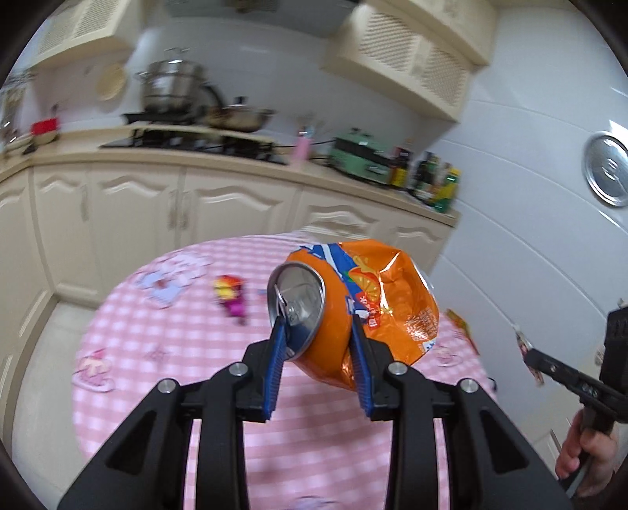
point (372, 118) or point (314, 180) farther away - point (372, 118)
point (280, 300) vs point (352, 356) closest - point (352, 356)
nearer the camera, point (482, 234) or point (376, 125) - point (482, 234)
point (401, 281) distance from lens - 14.6 centimetres
